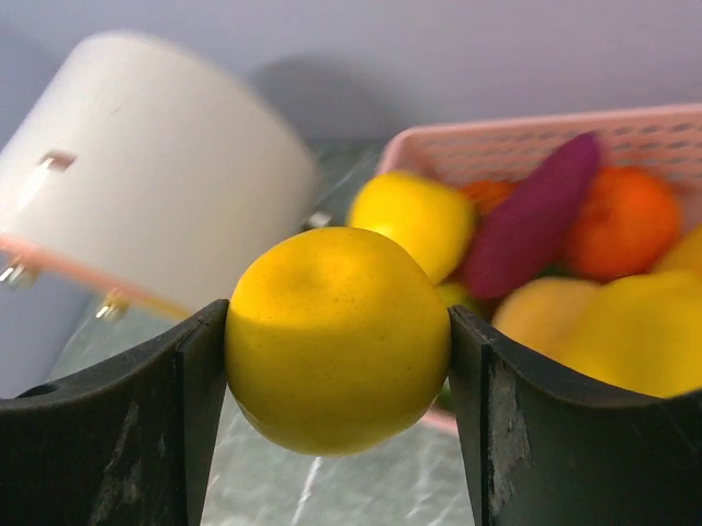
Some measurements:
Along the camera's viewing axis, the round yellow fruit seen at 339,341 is 4.3 inches out.
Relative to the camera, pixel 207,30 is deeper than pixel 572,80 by 4.2 inches.
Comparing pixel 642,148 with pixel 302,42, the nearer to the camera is pixel 642,148.
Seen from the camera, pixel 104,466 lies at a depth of 2.7 inches.
